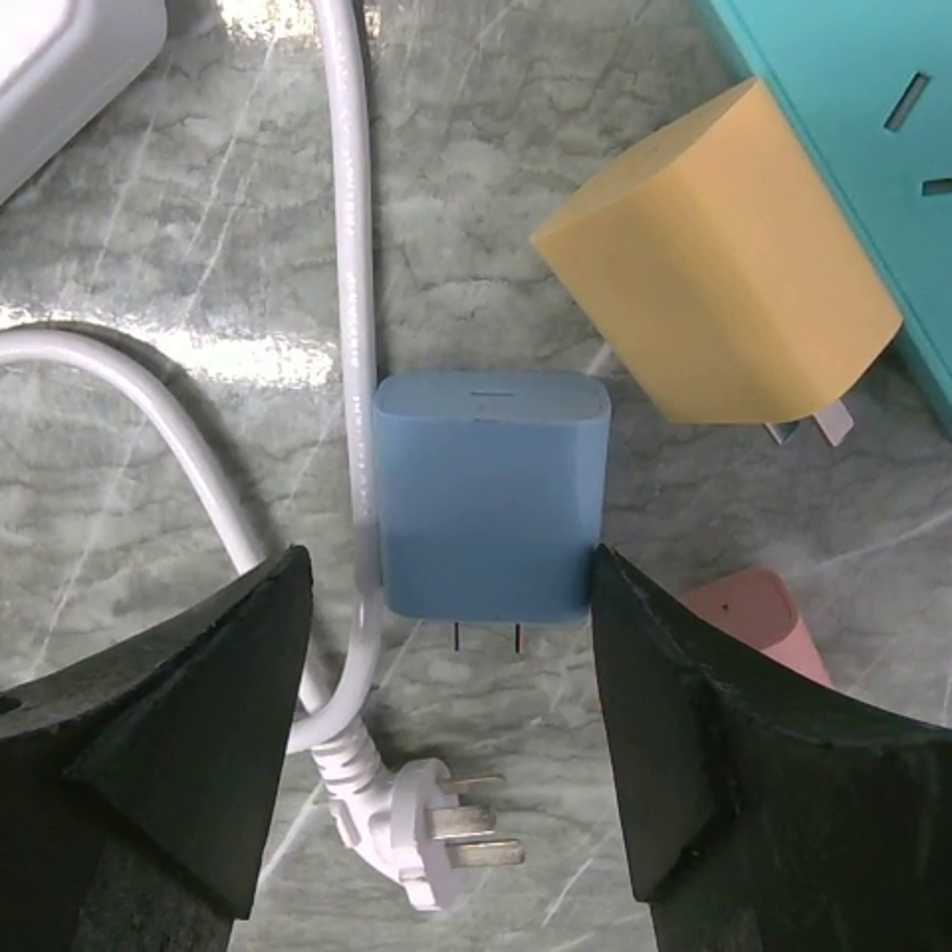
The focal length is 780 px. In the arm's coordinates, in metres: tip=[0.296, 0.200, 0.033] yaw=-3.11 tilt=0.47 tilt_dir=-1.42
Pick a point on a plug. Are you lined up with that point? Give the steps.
Plug: at (405, 822)
Where the gripper would land: (446, 568)
Error right in the picture: about -0.011 m
Error up in the picture: about -0.066 m
Picture right, in the arm's axes = (cos(yaw), sin(yaw)) = (cos(-3.11), sin(-3.11)) = (-1.000, -0.032)
Picture up, in the arm's axes = (-sin(yaw), cos(yaw)) = (0.032, -1.000)
Move = error right * picture right + error up * picture up = -0.011 * (-1.000, -0.032) + (-0.066) * (0.032, -1.000) = (0.009, 0.066) m
New position = tip + move = (0.296, 0.200) + (0.009, 0.066) = (0.305, 0.266) m
Distance to move = sqrt(0.009^2 + 0.066^2) = 0.067 m
Lined up (within 0.02 m)? 0.067 >= 0.02, so no
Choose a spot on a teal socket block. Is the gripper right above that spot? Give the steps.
Teal socket block: at (488, 457)
Where the gripper would land: (446, 568)
Error right in the picture: about 0.008 m
Error up in the picture: about 0.025 m
Picture right, in the arm's axes = (cos(yaw), sin(yaw)) = (cos(-3.11), sin(-3.11)) = (-1.000, -0.032)
Picture up, in the arm's axes = (-sin(yaw), cos(yaw)) = (0.032, -1.000)
Move = error right * picture right + error up * picture up = 0.008 * (-1.000, -0.032) + 0.025 * (0.032, -1.000) = (-0.007, -0.025) m
New position = tip + move = (0.296, 0.200) + (-0.007, -0.025) = (0.289, 0.175) m
Distance to move = sqrt((-0.007)^2 + (-0.025)^2) = 0.026 m
Lined up (within 0.02 m)? 0.026 >= 0.02, so no
